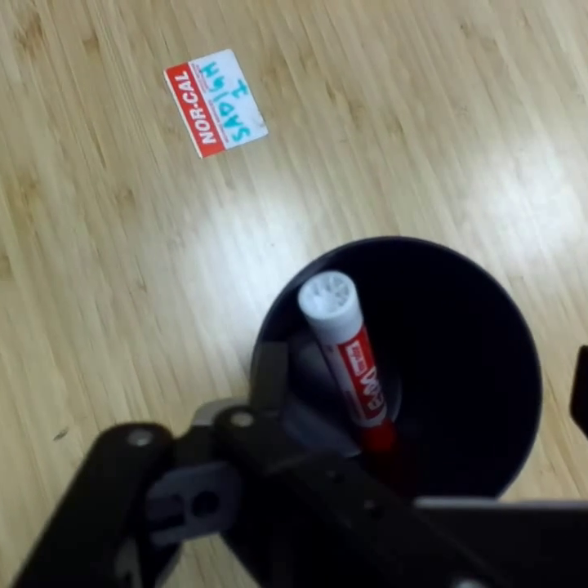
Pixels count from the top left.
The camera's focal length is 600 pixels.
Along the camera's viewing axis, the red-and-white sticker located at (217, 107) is thirty centimetres out.
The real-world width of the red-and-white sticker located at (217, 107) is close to four centimetres.
